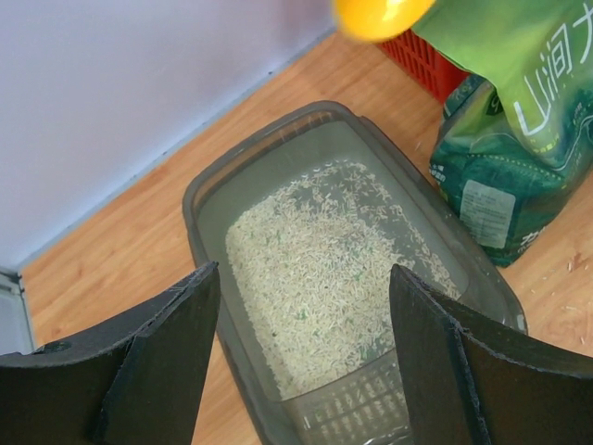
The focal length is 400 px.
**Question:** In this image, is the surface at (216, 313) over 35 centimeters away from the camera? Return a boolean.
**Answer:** false

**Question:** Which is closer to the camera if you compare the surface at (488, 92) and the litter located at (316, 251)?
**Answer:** surface at (488, 92)

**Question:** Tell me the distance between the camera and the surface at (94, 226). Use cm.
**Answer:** 64.6

